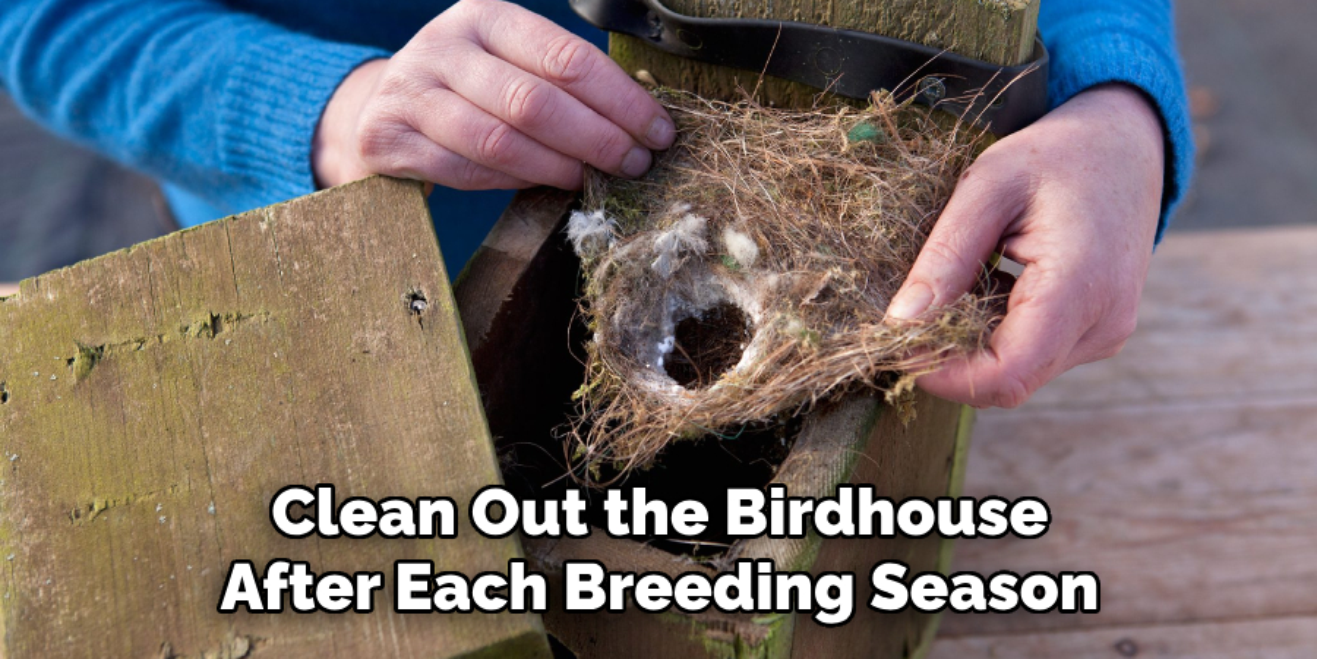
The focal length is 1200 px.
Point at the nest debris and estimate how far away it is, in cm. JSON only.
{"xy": [761, 271], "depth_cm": 40.4}
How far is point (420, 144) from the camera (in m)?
0.425
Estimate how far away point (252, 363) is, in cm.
37.4
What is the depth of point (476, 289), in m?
0.415
